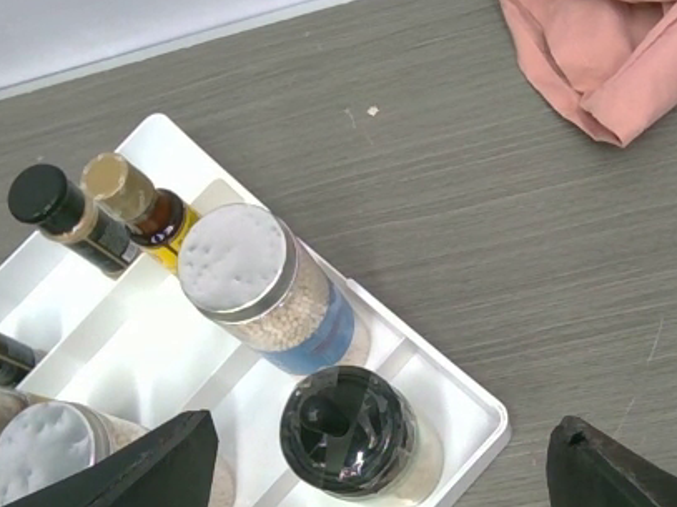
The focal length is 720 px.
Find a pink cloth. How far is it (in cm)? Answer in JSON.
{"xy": [624, 2], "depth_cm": 46.9}
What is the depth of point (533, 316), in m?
0.454
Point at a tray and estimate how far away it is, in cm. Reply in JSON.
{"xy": [145, 363], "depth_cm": 50.6}
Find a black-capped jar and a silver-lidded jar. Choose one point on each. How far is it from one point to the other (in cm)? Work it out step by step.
Black-capped jar: at (360, 446), depth: about 33.5 cm
Silver-lidded jar: at (258, 285), depth: about 33.2 cm
Gap in the image plane: about 8.8 cm
Depth gap = 33.5 - 33.2 = 0.3 cm
Distance = sqrt(gap in the image plane^2 + depth gap^2) = sqrt(8.8^2 + 0.3^2) = 8.8 cm
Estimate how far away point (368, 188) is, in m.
0.509
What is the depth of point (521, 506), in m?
0.422
